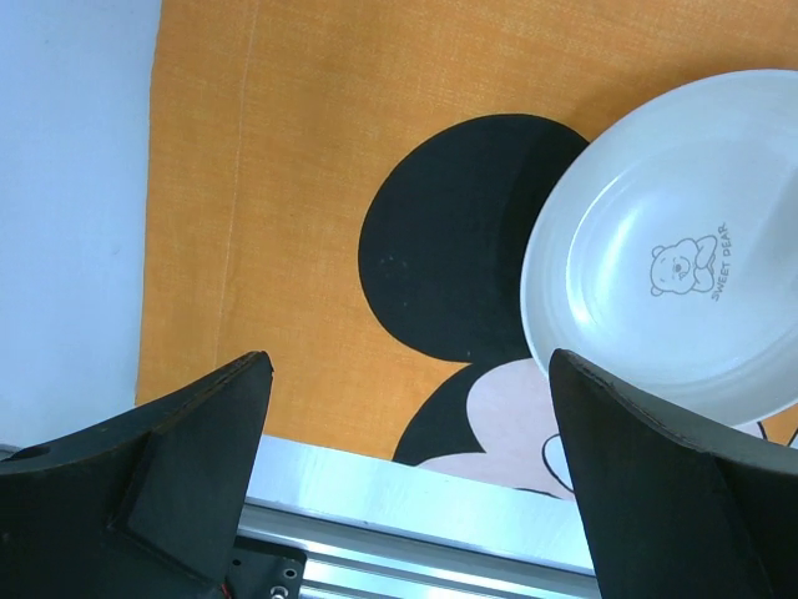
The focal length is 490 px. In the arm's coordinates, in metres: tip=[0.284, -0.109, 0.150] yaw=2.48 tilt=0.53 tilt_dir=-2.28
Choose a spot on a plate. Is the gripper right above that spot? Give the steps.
Plate: pixel (661, 273)
Where the gripper would land: (405, 255)
Offset right in the image ≈ 0.143 m
Offset up in the image ≈ -0.010 m
Image right, in the arm's axes = (cos(yaw), sin(yaw)) = (cos(2.48), sin(2.48)) = (-0.789, 0.614)
Image up, in the arm's axes = (-sin(yaw), cos(yaw)) = (-0.614, -0.789)
Move = offset right * image right + offset up * image up = 0.143 * (-0.789, 0.614) + (-0.010) * (-0.614, -0.789) = (-0.107, 0.096) m
New position = tip + move = (0.284, -0.109) + (-0.107, 0.096) = (0.177, -0.013) m
Length of the move = sqrt((-0.107)^2 + 0.096^2) = 0.144 m
Lined up (within 0.02 m)? 0.144 >= 0.02, so no
